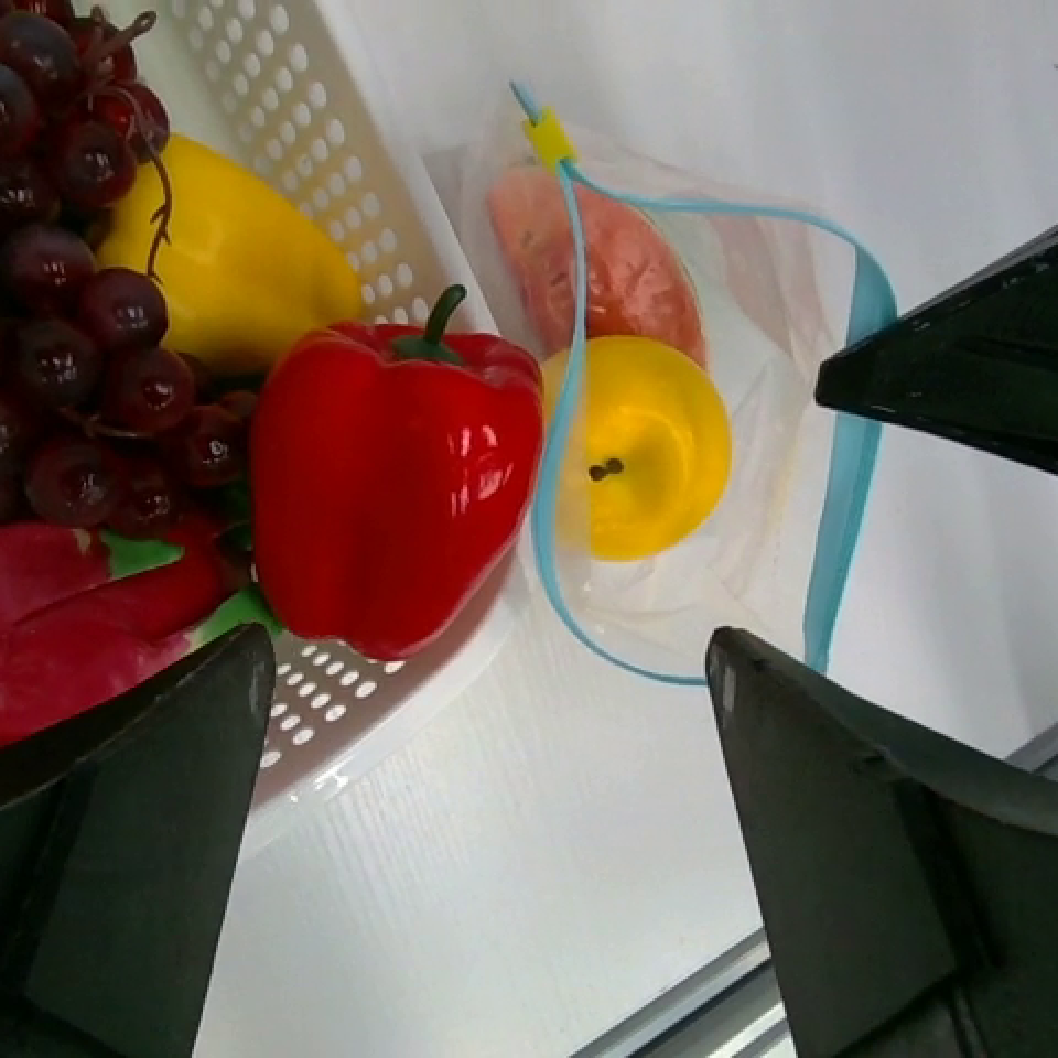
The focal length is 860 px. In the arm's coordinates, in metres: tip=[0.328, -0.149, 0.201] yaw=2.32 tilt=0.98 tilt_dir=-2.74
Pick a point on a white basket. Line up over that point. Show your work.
White basket: at (270, 82)
Going straight down, the gripper lands at: (345, 618)
Gap right in the picture ≈ -0.015 m
Gap up in the picture ≈ 0.168 m
Picture right, in the arm's axes = (cos(yaw), sin(yaw)) = (cos(2.32), sin(2.32)) = (-0.681, 0.732)
Picture up, in the arm's axes = (-sin(yaw), cos(yaw)) = (-0.732, -0.681)
Move = gap right × picture right + gap up × picture up = -0.015 × (-0.681, 0.732) + 0.168 × (-0.732, -0.681) = (-0.113, -0.125) m
Target = tip + move = (0.328, -0.149) + (-0.113, -0.125) = (0.215, -0.274) m
Length of the move = √((-0.113)² + (-0.125)²) = 0.169 m
Lined up to begin with (within 0.02 m)? 0.169 ≥ 0.02, so no
